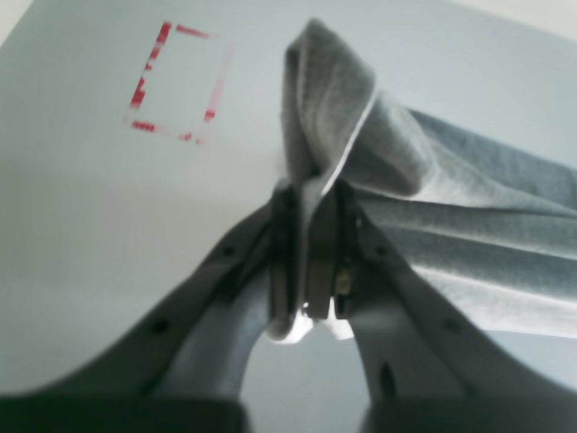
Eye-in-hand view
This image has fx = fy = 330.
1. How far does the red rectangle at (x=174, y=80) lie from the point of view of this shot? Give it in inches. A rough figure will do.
15 inches
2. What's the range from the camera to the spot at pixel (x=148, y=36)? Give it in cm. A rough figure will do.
39 centimeters
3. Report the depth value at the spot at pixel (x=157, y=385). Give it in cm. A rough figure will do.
5 centimeters
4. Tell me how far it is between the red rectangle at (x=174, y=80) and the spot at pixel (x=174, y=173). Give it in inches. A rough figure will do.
5 inches
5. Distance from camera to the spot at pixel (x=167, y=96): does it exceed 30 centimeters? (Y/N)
Y
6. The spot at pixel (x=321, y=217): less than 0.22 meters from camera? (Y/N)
Y
